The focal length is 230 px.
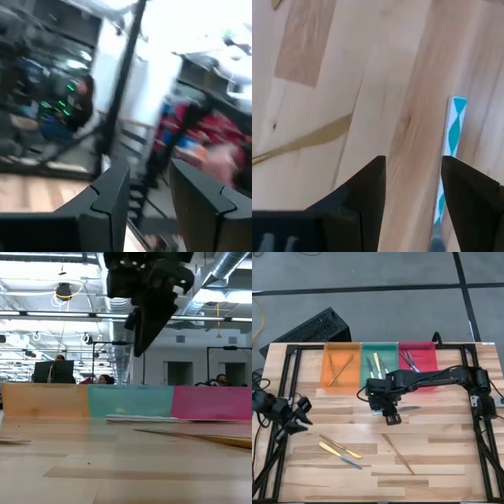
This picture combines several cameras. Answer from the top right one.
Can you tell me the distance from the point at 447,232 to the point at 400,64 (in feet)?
0.564

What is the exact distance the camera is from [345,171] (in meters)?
0.236

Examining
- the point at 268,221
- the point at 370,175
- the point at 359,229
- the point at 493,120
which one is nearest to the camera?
the point at 268,221

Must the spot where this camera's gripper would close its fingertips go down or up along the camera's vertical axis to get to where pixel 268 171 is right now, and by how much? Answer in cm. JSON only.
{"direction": "down", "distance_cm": 2.9}

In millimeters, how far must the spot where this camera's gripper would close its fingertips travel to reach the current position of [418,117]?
119

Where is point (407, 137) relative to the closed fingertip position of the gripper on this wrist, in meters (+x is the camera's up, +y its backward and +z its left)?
(0.008, -0.116, -0.011)

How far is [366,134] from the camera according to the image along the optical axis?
231mm

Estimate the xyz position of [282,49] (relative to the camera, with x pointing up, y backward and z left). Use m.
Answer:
(0.080, -0.246, 0.100)

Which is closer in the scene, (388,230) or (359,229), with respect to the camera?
(359,229)

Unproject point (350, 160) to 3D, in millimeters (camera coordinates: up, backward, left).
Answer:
(-35, -235, 28)

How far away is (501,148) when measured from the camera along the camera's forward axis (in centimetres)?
20.8

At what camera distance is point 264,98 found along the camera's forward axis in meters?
0.250

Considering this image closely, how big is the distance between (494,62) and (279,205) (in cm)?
26.3

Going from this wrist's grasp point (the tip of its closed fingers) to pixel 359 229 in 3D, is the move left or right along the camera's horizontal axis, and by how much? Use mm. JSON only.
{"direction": "left", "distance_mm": 23}

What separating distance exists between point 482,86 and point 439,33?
0.217 ft

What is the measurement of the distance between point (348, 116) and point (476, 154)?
0.131 m

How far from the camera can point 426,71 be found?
21.9 cm

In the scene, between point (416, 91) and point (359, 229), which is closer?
point (359, 229)

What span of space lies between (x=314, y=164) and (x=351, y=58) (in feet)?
0.378

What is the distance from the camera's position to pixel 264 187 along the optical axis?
9.94 inches

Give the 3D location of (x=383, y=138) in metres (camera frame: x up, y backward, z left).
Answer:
(-0.013, -0.228, -0.006)

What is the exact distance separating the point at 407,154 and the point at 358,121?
60 millimetres

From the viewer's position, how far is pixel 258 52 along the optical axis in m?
0.251

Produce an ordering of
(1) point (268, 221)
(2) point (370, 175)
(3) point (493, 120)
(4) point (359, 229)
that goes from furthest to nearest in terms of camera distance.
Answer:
(3) point (493, 120) → (2) point (370, 175) → (4) point (359, 229) → (1) point (268, 221)

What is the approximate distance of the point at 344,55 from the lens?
0.234 m

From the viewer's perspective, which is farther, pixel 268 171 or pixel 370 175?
pixel 268 171

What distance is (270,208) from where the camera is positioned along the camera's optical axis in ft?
0.826
